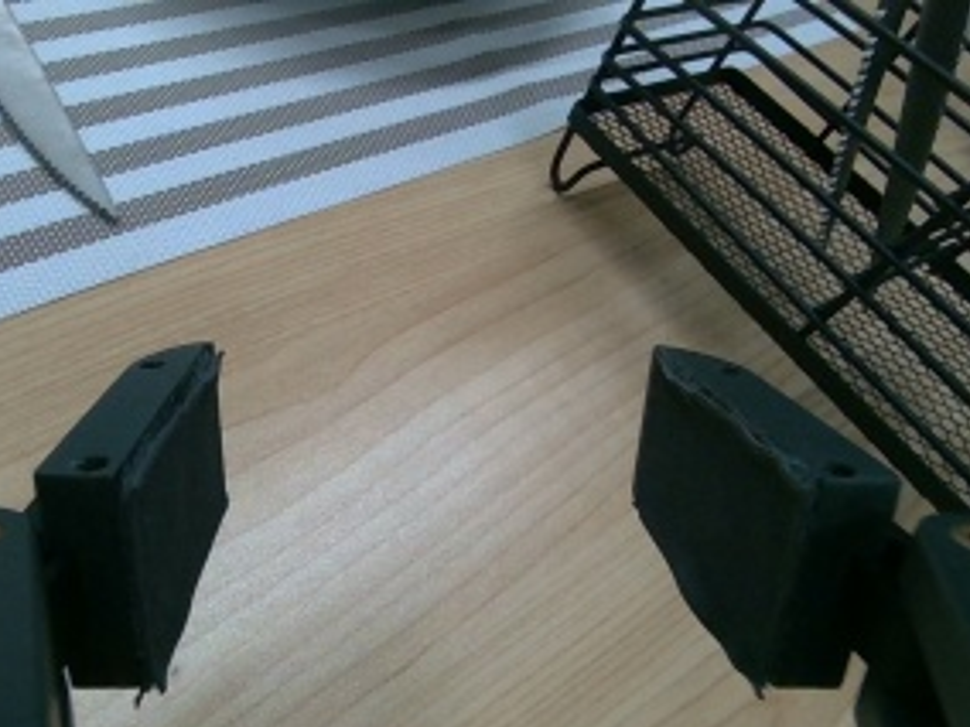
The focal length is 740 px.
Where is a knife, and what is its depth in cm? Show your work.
Pixel: (29, 114)
Endpoints: (12, 127), (59, 99)
Apparent span = √((59 - 12)² + (127 - 99)²) = 55 px
Actual span ≈ 1.7 cm
Depth = focal length · actual span / apparent span = 740 · 1.7 / 55 = 22.9 cm
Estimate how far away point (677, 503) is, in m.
0.097
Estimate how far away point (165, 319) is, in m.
0.195
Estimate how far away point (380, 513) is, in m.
0.178
